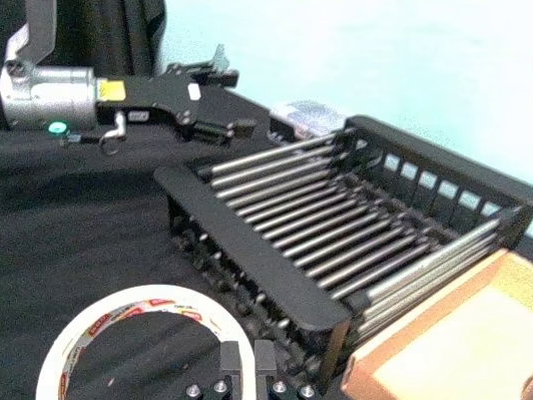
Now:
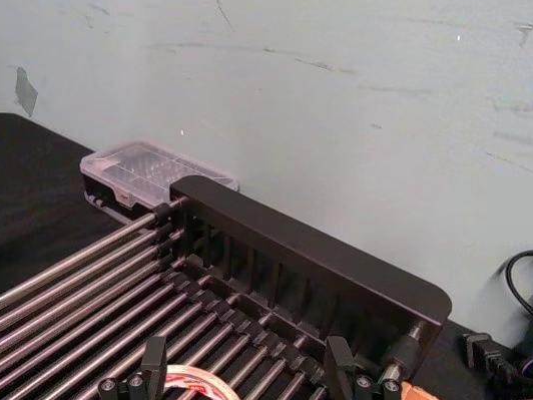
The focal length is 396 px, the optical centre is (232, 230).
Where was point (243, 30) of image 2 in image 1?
[415, 14]
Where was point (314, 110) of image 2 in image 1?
[461, 74]
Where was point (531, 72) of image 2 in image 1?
out of view
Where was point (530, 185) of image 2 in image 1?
out of view
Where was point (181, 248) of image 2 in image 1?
[343, 166]
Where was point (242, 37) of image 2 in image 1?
[414, 20]
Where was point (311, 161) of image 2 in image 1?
[452, 115]
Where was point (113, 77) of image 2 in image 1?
[299, 51]
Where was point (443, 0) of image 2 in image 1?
out of view
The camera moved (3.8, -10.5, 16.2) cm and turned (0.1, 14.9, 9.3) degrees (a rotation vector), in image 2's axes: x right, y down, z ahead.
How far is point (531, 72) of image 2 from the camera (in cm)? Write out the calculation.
In image 1: out of view, so can't triangulate
Depth ≈ 22.4 cm
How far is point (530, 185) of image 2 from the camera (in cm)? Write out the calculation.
In image 1: out of view, so can't triangulate
Depth ≈ 24.9 cm
